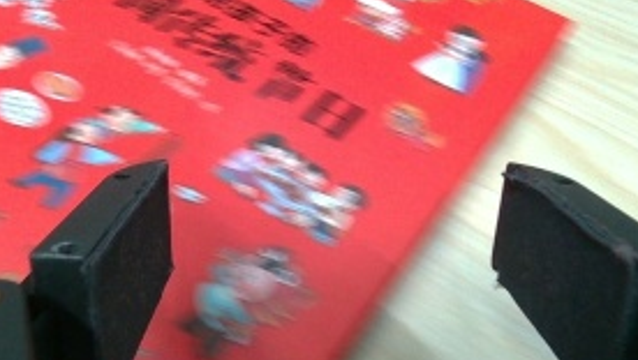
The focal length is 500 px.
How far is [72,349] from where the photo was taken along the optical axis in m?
0.06

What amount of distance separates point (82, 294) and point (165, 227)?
28mm

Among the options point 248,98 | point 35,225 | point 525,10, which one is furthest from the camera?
point 525,10

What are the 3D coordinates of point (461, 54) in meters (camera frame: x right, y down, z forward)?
(0.046, -0.041, 0.164)

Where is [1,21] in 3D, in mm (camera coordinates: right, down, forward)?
(-101, -51, 150)

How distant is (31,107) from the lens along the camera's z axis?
0.13 meters

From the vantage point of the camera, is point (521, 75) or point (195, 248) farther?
point (521, 75)

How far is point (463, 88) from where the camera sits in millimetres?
155

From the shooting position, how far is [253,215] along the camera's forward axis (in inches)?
4.90

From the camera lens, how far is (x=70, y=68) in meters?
0.14

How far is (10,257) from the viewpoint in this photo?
11.1 centimetres

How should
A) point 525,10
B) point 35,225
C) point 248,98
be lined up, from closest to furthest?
1. point 35,225
2. point 248,98
3. point 525,10

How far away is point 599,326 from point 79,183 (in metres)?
0.11

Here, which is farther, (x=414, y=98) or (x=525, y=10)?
(x=525, y=10)

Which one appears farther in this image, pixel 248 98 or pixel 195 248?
pixel 248 98

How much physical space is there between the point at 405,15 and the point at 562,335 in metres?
0.12

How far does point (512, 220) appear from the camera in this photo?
0.09 meters

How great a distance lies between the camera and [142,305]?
0.07m

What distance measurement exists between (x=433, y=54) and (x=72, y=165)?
4.44 inches

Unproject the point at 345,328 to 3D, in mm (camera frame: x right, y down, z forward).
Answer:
(6, 33, 113)

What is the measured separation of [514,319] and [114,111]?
11.9cm

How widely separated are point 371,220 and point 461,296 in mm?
30

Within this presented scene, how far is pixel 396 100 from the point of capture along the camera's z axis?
0.491 feet
